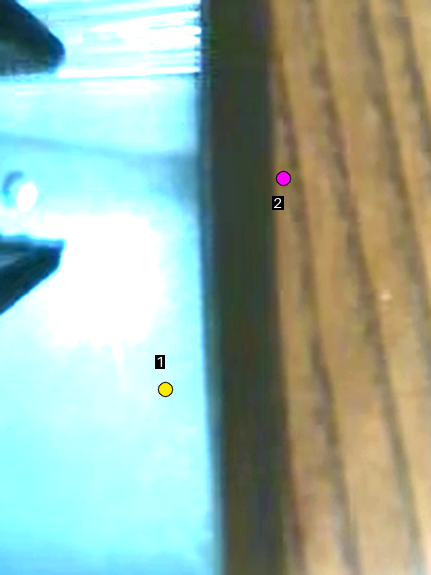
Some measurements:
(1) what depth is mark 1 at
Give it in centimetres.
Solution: around 13.8 centimeters
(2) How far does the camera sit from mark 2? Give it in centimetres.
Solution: around 12.7 centimeters
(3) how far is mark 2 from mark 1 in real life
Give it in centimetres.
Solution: around 4.6 centimeters
